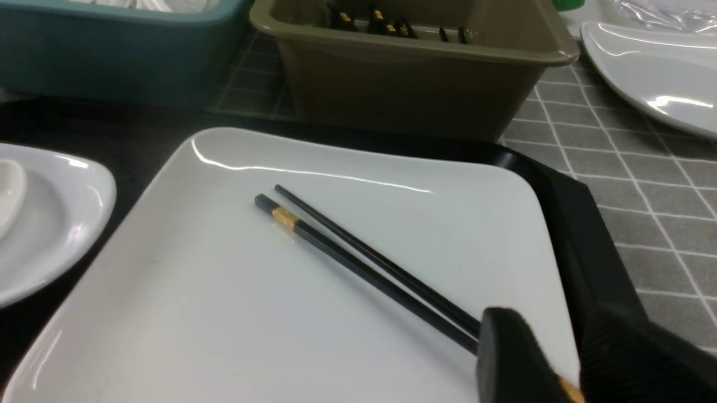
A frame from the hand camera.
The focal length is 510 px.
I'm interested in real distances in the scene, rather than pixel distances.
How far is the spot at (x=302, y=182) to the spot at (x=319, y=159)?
2.2 cm
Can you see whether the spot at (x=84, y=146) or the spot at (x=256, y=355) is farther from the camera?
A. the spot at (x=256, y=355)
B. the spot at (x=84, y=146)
B
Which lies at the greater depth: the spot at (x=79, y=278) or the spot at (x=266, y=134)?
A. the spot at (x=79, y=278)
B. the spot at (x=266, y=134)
B
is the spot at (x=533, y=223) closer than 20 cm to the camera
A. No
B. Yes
A
